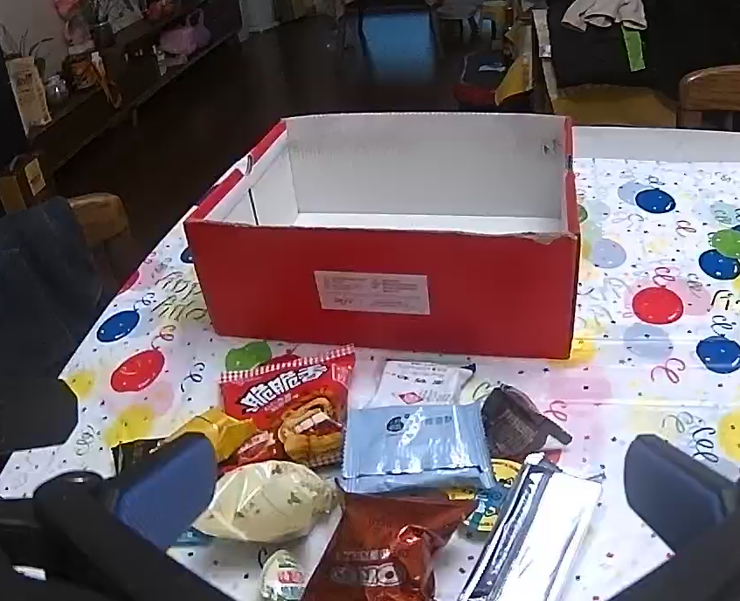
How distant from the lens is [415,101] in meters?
3.009

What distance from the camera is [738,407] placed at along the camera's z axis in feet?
1.283

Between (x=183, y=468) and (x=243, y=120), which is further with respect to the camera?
(x=243, y=120)

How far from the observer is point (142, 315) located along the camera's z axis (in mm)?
573

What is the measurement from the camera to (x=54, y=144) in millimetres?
2541

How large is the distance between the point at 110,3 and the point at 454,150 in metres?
3.535

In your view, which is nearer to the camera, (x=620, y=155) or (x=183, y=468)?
(x=183, y=468)

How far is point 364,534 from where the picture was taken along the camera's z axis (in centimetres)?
30.6

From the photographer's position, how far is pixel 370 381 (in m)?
0.465

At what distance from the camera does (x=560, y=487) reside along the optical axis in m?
0.330

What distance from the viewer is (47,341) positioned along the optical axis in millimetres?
701

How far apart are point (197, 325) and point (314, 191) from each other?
200mm

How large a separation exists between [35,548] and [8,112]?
104.74 inches

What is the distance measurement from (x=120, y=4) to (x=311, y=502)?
3.879m

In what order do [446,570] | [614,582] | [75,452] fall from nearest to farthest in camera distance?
[614,582], [446,570], [75,452]

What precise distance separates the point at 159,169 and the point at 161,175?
6.2 cm

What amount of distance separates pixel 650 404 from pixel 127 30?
12.142ft

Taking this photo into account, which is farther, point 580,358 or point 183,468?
point 580,358

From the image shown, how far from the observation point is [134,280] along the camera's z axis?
2.042 feet

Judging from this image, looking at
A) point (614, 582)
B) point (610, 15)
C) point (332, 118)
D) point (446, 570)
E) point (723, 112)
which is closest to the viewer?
point (614, 582)

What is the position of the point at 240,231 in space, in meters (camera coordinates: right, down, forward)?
(-0.091, -0.048, 0.452)

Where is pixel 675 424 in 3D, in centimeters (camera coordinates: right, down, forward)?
(20.1, 8.3, 39.2)

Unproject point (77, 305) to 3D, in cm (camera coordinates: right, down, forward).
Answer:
(-35.6, 0.7, 73.5)
